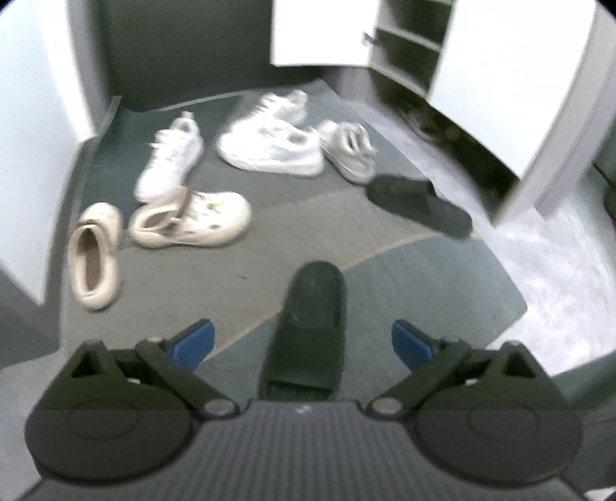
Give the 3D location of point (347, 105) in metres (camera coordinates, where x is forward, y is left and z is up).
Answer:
(0.997, -0.162, 0.590)

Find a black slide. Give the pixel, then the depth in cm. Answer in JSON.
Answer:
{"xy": [308, 328], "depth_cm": 45.7}

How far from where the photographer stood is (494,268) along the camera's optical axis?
581 mm

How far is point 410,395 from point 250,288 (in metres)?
0.455

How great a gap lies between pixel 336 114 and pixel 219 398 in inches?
40.97

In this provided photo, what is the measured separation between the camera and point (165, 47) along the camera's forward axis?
730 mm

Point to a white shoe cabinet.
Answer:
[408,42]

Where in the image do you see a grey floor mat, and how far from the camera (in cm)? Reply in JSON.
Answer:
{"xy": [424, 285], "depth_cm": 53.7}

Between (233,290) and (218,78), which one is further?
(218,78)

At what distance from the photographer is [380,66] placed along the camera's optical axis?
88.6 centimetres

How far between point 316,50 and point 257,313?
902 millimetres

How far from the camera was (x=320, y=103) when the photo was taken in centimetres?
98.3

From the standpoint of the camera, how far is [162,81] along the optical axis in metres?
0.829

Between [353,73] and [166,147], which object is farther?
[353,73]

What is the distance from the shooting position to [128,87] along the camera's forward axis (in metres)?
0.776

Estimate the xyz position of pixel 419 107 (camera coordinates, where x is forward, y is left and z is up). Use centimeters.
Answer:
(94.5, -44.7, 58.5)

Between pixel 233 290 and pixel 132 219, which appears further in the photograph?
pixel 132 219

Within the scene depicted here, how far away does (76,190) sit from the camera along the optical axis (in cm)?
60.8

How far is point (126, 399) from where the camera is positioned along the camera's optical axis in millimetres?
54

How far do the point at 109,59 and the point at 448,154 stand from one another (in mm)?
1279
